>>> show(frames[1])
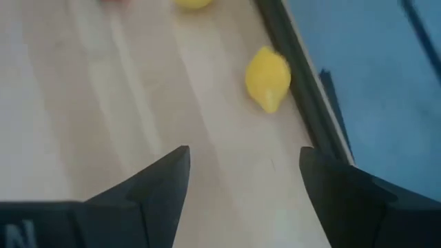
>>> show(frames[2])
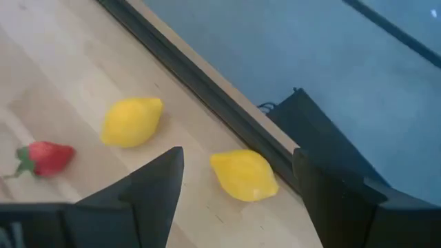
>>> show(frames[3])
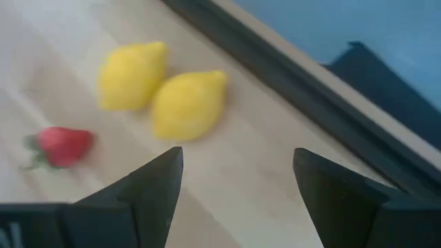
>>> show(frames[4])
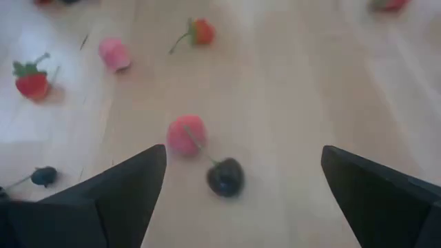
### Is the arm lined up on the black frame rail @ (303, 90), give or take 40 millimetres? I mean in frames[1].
No

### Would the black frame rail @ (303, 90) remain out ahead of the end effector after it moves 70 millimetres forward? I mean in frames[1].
Yes

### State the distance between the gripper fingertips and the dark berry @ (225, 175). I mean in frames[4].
About 41 millimetres from the dark berry @ (225, 175).

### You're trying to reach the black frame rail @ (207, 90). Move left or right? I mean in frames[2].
It's left for the black frame rail @ (207, 90).

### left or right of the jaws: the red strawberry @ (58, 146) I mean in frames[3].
The answer is left.

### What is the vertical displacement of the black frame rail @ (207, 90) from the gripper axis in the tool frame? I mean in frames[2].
About 9 millimetres up.

